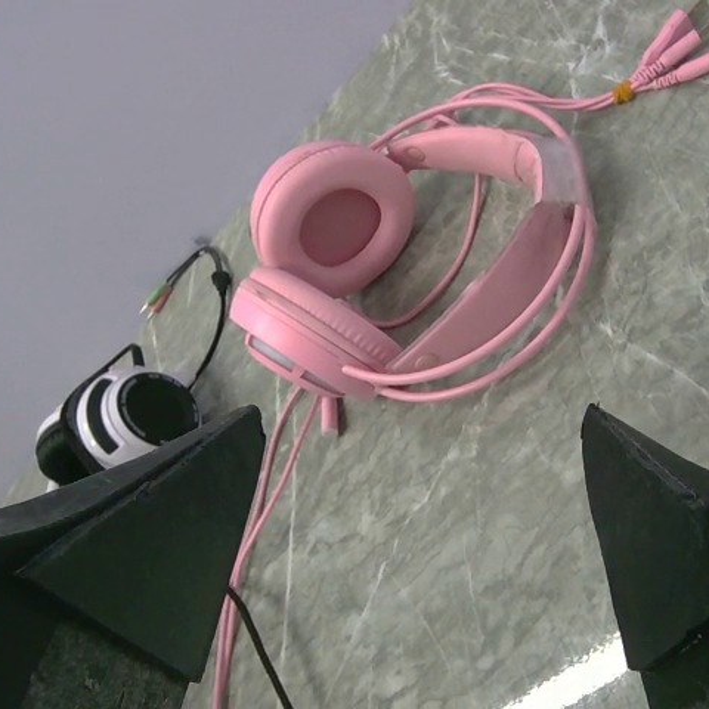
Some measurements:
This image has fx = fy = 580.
how much to nudge the hand left or right for the pink headphones at pixel column 334, row 203
Round it.
=> 6 centimeters left
How much lateral travel brings the tool tip in line with the black ear cushion at pixel column 59, row 461? Round it.
=> 30 centimeters left
Along the gripper's forward direction, how far do the fingertips have left to the pink headphones at pixel column 334, row 203? Round it.
=> about 22 centimeters
